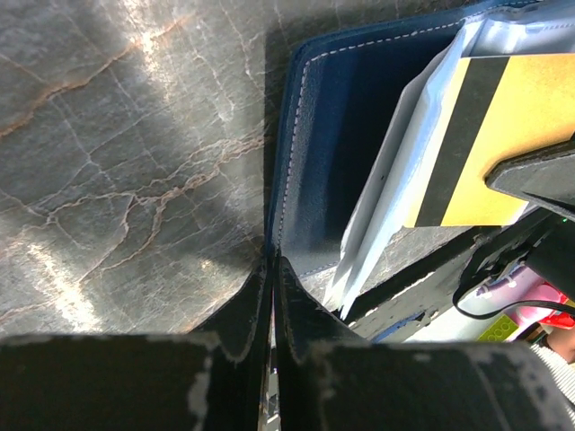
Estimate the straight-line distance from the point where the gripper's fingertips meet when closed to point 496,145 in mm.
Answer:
99

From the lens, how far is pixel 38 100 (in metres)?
0.071

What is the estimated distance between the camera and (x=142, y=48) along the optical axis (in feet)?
0.249

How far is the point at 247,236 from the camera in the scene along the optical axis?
0.135 metres

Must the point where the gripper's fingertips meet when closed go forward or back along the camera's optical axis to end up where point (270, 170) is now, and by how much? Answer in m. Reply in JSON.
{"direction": "back", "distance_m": 0.029}

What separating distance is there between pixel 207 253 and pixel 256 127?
4.7cm

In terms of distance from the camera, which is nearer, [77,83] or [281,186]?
[77,83]

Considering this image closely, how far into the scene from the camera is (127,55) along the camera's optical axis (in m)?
0.075

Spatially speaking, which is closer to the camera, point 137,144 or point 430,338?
point 137,144

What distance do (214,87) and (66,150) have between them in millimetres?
35

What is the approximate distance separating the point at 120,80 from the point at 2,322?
0.237 feet

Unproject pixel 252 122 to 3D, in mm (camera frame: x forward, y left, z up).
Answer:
(103, 10, 25)

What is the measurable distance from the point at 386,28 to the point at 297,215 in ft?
0.216

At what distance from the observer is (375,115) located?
0.424ft

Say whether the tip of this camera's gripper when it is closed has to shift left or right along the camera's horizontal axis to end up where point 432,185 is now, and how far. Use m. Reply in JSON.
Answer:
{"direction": "right", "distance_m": 0.067}

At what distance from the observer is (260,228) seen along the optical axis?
0.446 feet

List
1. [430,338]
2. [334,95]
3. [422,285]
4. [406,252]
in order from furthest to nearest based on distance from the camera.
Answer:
[430,338] > [422,285] > [406,252] > [334,95]

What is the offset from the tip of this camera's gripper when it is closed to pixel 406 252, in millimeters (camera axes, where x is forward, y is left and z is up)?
(85, -77, -3)

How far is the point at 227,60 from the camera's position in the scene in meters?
0.088

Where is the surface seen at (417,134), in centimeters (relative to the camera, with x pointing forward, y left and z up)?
(12.2, -4.0, 2.5)

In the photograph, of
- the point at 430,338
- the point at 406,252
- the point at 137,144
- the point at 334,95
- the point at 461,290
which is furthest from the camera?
the point at 430,338

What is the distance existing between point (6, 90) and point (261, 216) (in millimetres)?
80

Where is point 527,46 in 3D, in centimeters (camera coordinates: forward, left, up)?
(13.0, -8.0, 5.6)

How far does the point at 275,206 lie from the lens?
5.01 inches

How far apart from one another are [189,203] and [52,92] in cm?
4.6

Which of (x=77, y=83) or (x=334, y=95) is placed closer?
(x=77, y=83)

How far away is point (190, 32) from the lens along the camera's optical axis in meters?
0.079
